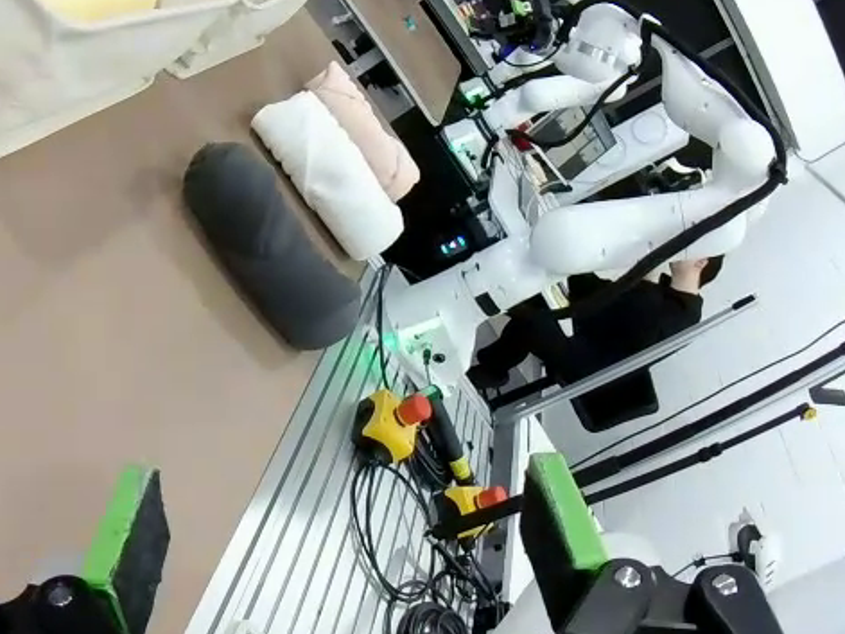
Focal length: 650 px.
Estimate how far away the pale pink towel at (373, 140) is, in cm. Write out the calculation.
Real size: about 21.2 cm
Edge pixels: (323, 73), (410, 189)
Size in the image = sqrt((410 - 323)^2 + (189 - 73)^2) = 145 px
Distance = focal length * real size / size in the image = 650 * 21.2 / 145 = 95.0 cm
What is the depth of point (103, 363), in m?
0.42
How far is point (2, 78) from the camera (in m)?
0.35
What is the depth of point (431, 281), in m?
1.13
